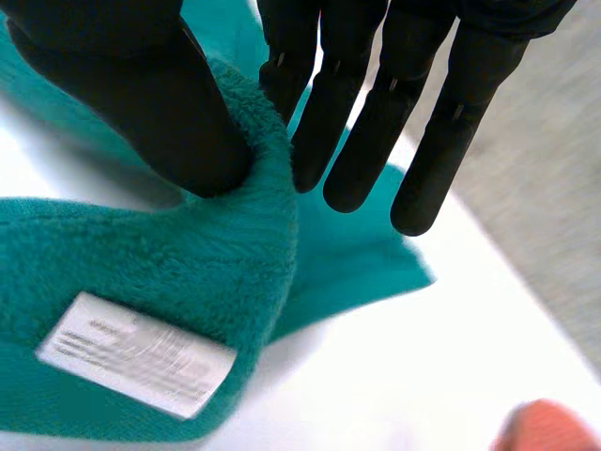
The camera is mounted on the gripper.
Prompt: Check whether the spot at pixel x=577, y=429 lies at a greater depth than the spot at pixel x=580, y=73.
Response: No.

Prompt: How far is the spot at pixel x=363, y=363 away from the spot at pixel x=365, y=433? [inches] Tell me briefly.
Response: Somewhere around 1.6 inches.

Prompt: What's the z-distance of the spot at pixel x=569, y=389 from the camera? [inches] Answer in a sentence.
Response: The spot at pixel x=569, y=389 sits about 15.7 inches away.

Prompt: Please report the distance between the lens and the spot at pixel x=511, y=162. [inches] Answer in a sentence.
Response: It's about 19.6 inches away.

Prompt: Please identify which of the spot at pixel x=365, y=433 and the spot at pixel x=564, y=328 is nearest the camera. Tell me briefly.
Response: Should be the spot at pixel x=365, y=433.

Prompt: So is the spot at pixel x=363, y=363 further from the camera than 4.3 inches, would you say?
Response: Yes.

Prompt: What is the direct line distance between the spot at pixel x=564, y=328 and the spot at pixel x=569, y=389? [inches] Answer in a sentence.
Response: The distance is about 4.3 inches.

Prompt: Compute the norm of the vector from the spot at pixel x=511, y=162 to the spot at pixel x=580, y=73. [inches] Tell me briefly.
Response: Looks like 4.8 inches.

